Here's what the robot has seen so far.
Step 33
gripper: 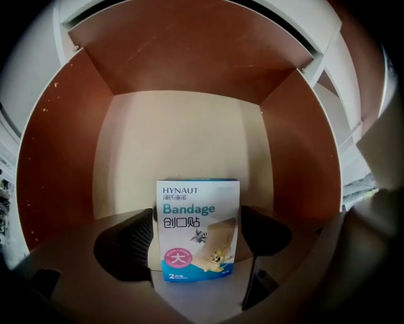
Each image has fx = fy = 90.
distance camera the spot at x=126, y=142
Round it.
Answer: 0.11 meters
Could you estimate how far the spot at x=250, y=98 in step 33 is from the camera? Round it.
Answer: 0.14 meters
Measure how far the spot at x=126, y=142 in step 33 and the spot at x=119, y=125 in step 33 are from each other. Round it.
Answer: 0.03 meters
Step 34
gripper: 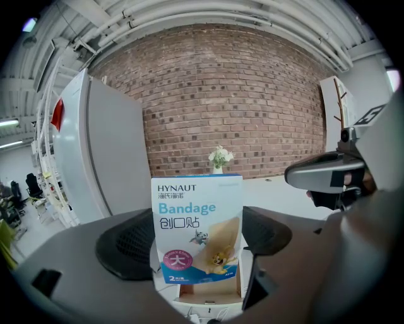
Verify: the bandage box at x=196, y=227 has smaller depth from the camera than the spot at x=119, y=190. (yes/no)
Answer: Yes
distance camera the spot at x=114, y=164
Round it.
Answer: 0.42 meters
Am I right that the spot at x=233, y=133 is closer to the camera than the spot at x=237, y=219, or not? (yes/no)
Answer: No
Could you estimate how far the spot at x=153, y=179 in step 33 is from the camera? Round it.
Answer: 0.11 meters
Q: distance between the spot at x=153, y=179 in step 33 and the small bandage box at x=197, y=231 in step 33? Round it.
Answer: 0.08 meters
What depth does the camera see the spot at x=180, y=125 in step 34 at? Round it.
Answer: 0.77 meters
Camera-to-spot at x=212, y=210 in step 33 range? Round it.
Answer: 0.09 meters
